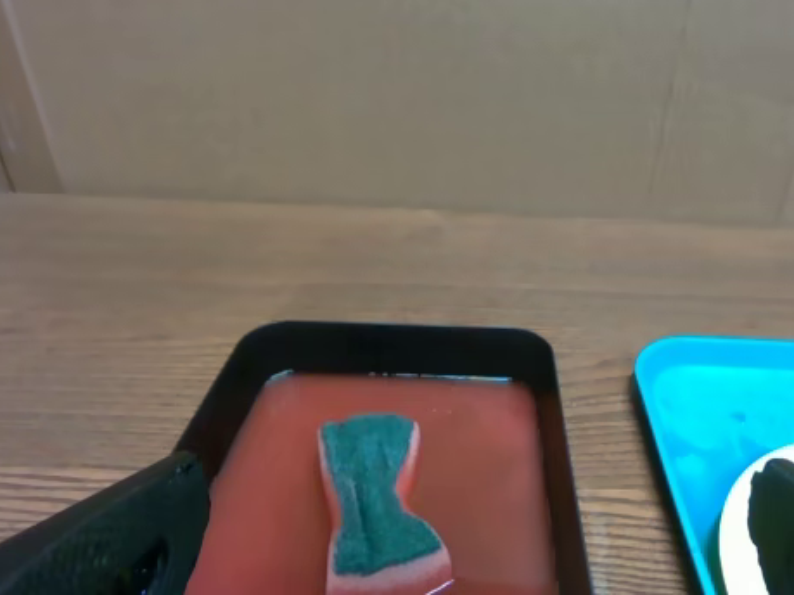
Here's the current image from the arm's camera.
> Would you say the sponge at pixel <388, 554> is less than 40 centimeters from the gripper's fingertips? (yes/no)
yes
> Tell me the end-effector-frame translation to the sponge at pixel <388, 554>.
left by 3.8 centimeters; down by 12.9 centimeters; forward by 8.7 centimeters
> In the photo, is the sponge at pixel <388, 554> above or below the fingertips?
below
